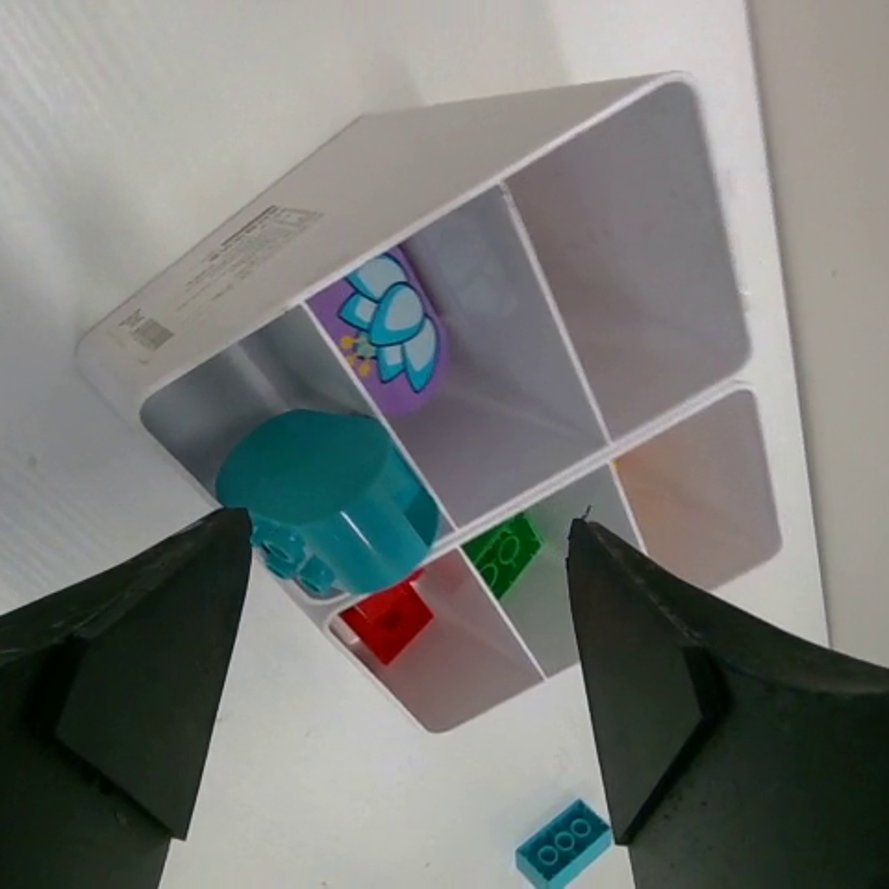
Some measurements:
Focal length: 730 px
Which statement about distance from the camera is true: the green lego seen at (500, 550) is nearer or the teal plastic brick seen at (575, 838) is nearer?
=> the green lego is nearer
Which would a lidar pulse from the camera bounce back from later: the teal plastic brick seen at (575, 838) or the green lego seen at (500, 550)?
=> the teal plastic brick
